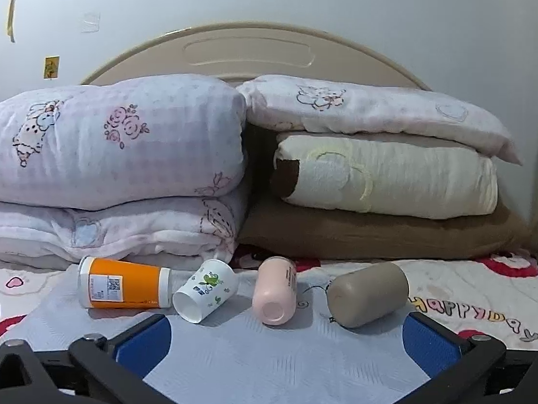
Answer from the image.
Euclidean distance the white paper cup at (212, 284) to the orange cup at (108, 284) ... 153 mm
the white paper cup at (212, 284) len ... 101 mm
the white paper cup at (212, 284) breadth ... 57 mm
